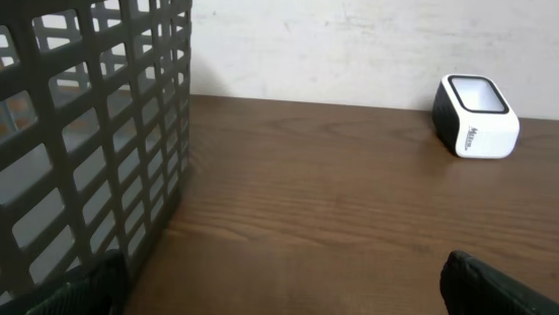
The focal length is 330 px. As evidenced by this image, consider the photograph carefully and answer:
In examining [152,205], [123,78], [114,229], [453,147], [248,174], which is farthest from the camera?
[453,147]

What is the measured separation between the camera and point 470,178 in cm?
42.6

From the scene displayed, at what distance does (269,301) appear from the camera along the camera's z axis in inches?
10.65

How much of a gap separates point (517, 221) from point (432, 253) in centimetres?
12.6

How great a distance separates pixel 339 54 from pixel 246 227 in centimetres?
34.5

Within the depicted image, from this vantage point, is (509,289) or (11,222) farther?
(11,222)

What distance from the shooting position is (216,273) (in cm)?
29.1

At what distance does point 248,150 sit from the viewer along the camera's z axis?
0.46 m

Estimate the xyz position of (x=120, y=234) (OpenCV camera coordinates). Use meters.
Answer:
(-0.105, 0.051, 0.218)

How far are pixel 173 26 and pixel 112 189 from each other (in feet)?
0.41

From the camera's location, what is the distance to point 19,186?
0.13 m

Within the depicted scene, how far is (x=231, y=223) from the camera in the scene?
34.3 centimetres

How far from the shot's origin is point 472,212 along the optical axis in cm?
37.1

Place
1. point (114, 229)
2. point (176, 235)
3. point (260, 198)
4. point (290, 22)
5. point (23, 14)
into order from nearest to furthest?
point (23, 14) < point (114, 229) < point (176, 235) < point (260, 198) < point (290, 22)

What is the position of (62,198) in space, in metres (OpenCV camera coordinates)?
(-0.099, 0.018, 0.151)

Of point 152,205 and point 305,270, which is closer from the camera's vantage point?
point 152,205

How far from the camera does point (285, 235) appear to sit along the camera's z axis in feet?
1.09

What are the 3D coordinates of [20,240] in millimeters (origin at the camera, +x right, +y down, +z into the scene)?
(-108, 35, 138)

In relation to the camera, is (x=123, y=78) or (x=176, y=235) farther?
(x=176, y=235)

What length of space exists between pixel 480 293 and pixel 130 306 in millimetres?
262

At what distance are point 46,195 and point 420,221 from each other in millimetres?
338

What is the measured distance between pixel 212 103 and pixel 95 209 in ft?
1.37

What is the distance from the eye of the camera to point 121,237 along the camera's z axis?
220 millimetres
